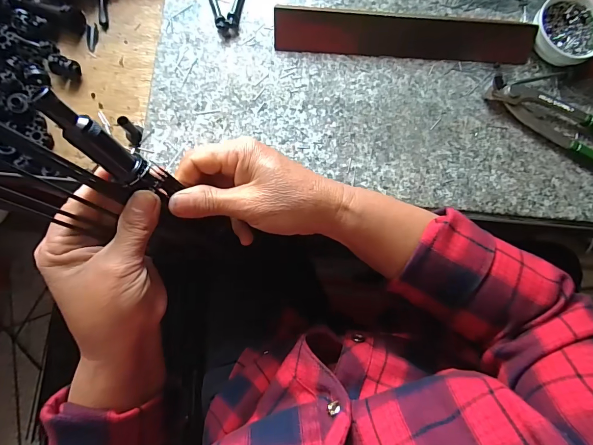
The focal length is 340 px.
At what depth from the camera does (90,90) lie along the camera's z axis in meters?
0.362

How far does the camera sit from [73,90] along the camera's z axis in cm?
36.6

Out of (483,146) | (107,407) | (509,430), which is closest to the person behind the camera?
(509,430)

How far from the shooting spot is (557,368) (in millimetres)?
213

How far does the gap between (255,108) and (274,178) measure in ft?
0.431

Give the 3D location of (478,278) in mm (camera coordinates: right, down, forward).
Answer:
(139, 42, 249)

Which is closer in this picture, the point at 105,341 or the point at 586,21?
the point at 105,341

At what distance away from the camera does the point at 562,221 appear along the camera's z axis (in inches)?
12.61

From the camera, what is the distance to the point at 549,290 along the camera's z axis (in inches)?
9.63

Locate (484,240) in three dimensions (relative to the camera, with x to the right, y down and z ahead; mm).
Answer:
(148, 14, 257)

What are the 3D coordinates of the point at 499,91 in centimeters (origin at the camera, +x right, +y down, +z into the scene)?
(20.3, -13.1, 32.8)

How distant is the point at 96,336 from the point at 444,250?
9.61 inches

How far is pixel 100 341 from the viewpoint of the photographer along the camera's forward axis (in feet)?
0.731

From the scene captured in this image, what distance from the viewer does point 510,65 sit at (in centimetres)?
34.7

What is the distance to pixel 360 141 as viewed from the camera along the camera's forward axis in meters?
0.331

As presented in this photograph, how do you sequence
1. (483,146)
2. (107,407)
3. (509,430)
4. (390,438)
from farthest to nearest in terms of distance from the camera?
(483,146)
(107,407)
(390,438)
(509,430)

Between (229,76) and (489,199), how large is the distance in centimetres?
28.3

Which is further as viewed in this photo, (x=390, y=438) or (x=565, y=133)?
(x=565, y=133)

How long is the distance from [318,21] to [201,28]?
11.8 cm

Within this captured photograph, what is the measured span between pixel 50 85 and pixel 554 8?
52.5 centimetres

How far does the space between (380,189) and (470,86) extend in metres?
0.148

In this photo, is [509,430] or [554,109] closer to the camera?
[509,430]

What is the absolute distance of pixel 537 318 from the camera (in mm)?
242
